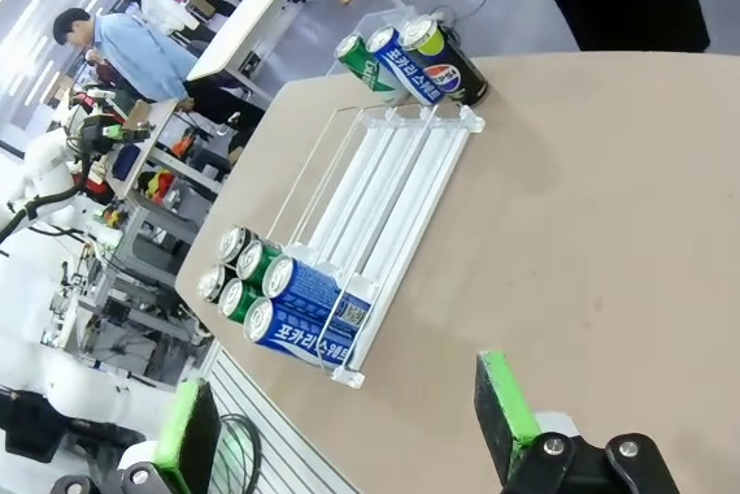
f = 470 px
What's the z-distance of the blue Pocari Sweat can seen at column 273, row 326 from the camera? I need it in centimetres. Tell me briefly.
The depth of the blue Pocari Sweat can seen at column 273, row 326 is 49.3 cm.

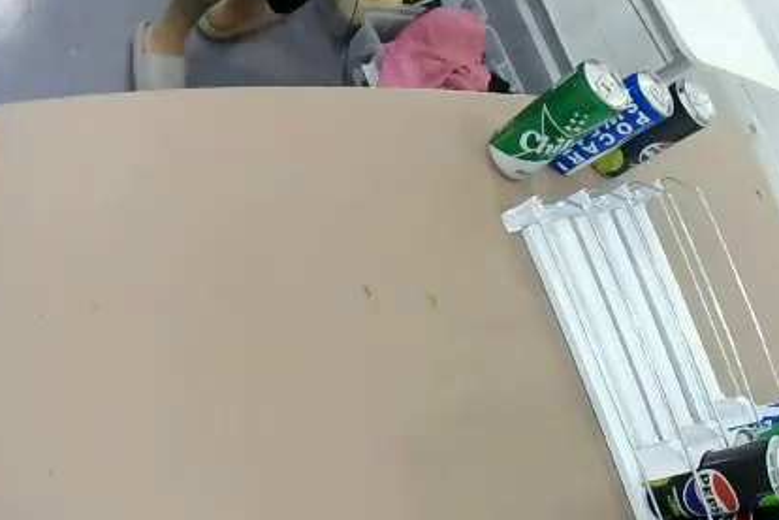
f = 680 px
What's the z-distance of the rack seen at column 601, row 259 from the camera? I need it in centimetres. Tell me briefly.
The depth of the rack seen at column 601, row 259 is 66.0 cm.

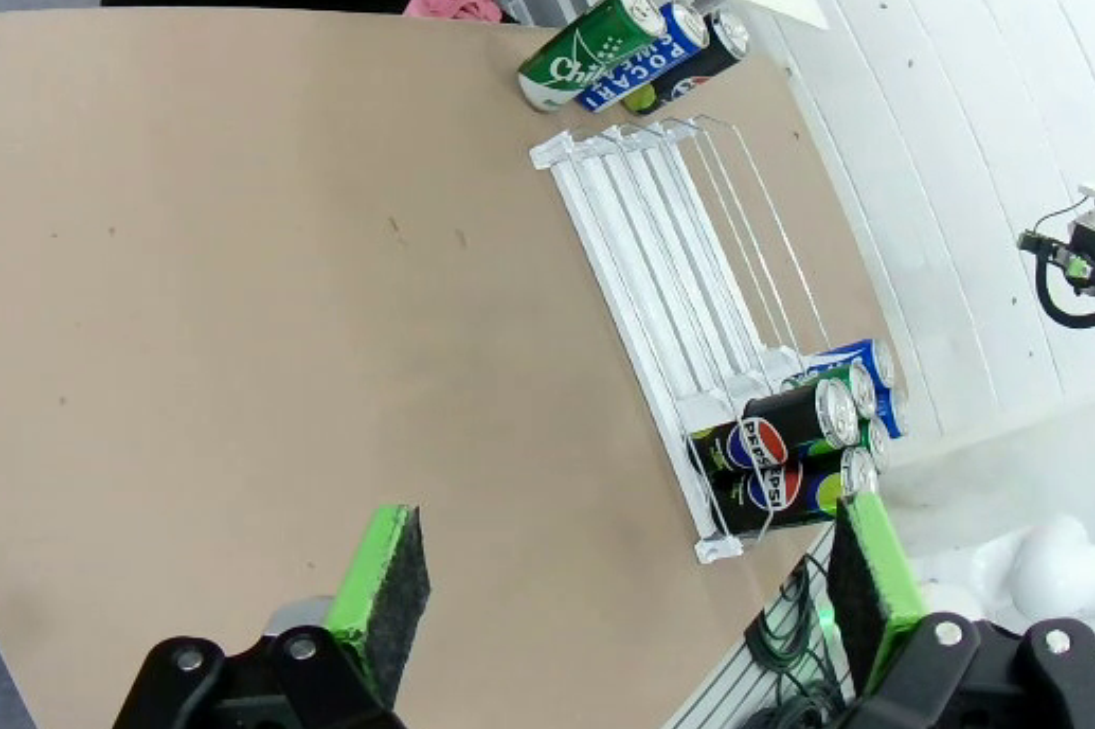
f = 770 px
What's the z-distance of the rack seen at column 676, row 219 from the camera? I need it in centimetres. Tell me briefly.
The depth of the rack seen at column 676, row 219 is 74.5 cm.

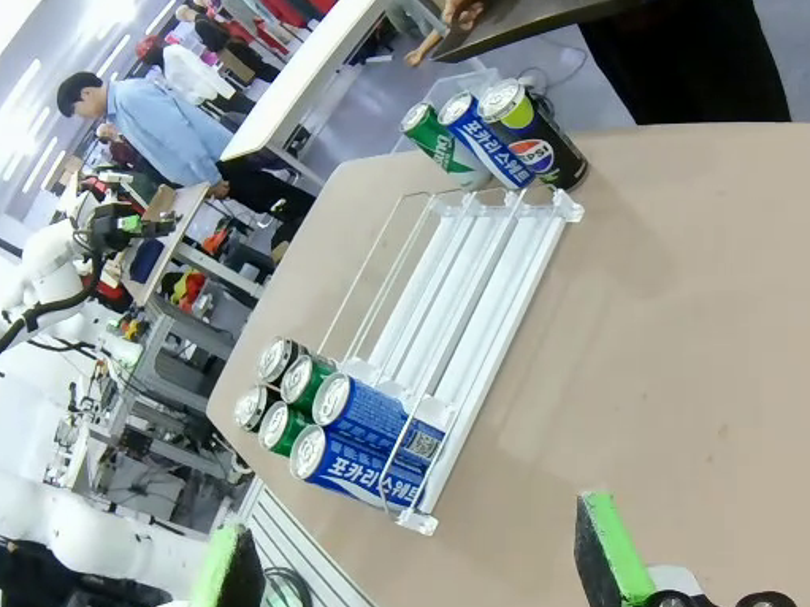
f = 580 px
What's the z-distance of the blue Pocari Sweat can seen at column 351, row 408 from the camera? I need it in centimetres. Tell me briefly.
The depth of the blue Pocari Sweat can seen at column 351, row 408 is 49.7 cm.

